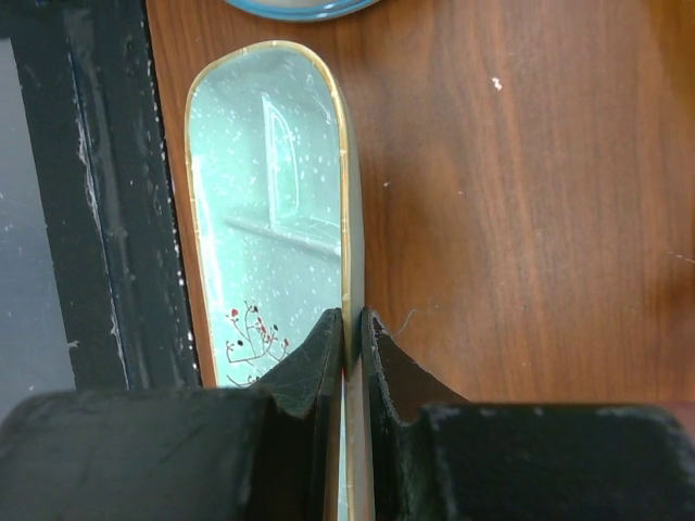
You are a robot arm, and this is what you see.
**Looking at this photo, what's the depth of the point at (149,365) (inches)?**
Approximately 13.0 in.

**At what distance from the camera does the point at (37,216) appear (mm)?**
Looks like 330 mm.

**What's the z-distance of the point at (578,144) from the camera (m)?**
Approximately 0.247 m.

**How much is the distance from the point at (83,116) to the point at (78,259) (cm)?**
It's about 10.8 cm.

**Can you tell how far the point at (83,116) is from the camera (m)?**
Estimated at 0.312 m.

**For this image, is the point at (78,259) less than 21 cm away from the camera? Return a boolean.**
False

